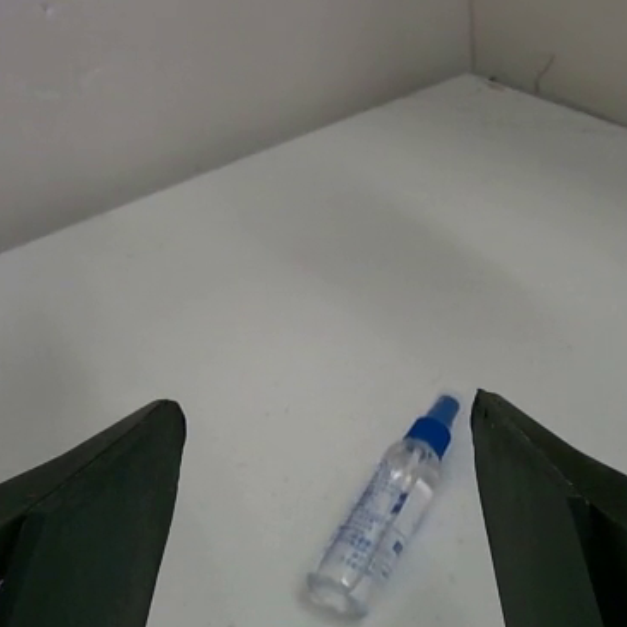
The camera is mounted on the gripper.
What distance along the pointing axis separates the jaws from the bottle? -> Something like 48mm.
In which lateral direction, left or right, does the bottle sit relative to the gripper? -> Should be right.
